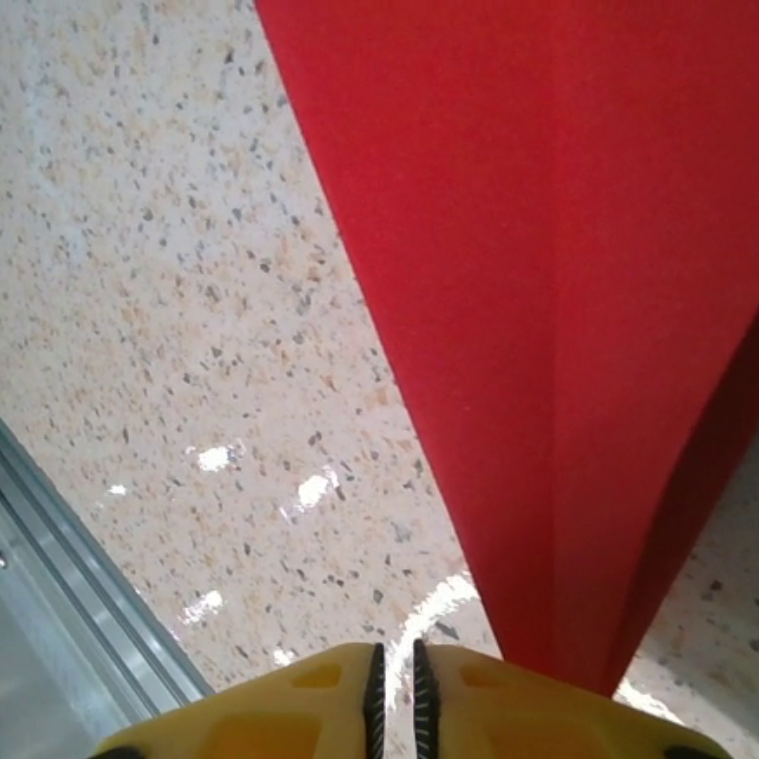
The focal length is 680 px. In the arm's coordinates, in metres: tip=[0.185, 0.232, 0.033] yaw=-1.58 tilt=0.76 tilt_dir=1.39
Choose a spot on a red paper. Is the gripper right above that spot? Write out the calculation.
Red paper: pixel (574, 190)
Where the gripper would land: (515, 590)
Offset right in the image ≈ 0.017 m
Offset up in the image ≈ 0.063 m
Image right, in the arm's axes = (cos(yaw), sin(yaw)) = (cos(-1.58), sin(-1.58)) = (-0.009, -1.000)
Image up, in the arm's axes = (-sin(yaw), cos(yaw)) = (1.000, -0.009)
Move = offset right × image right + offset up × image up = 0.017 × (-0.009, -1.000) + 0.063 × (1.000, -0.009) = (0.063, -0.018) m
New position = tip + move = (0.185, 0.232) + (0.063, -0.018) = (0.248, 0.214) m
Distance to move = √(0.063² + (-0.018)²) = 0.066 m
Lined up (within 0.02 m)? 0.066 ≥ 0.02, so no
